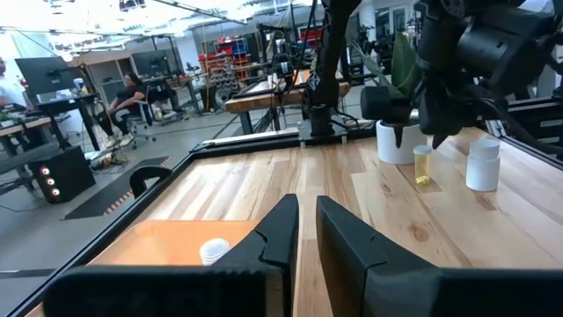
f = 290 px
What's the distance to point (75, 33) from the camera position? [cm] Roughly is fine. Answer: roughly 433 cm
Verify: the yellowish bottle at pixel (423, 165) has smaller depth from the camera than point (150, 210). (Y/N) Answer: Y
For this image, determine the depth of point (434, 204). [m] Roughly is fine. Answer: roughly 0.42 m
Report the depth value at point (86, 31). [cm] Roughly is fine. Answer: roughly 436 cm
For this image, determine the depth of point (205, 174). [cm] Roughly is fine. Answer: roughly 74 cm
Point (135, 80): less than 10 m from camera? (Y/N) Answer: Y
